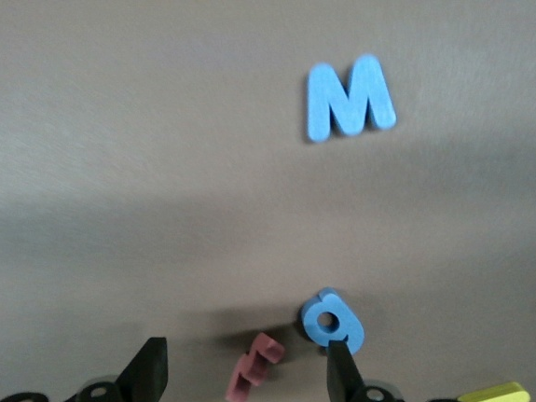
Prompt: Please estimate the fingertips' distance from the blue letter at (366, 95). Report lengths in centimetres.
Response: 13.0 centimeters

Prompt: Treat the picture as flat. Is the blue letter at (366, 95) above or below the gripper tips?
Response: above

